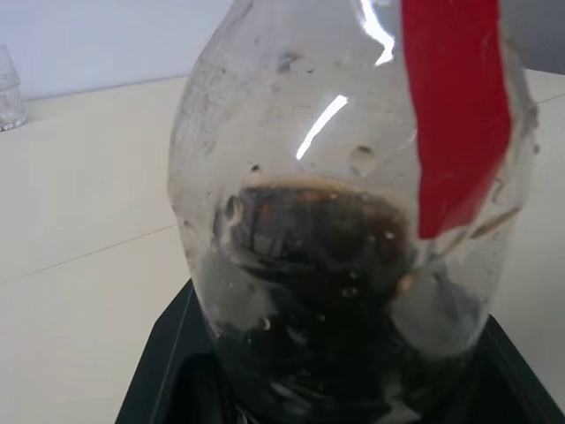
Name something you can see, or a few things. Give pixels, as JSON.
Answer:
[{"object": "little dark drink", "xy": [310, 291]}, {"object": "bottle", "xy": [354, 222]}]

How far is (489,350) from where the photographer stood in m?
0.067

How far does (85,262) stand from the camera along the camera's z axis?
19.8 cm

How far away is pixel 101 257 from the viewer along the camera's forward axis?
201mm

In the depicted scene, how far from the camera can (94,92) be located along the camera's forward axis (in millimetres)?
462

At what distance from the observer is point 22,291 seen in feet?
0.593

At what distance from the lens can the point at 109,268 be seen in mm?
193

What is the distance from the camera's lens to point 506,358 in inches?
2.53

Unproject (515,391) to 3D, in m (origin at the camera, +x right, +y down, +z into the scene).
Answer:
(0.040, 0.031, 0.060)

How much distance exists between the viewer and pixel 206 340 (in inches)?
2.53
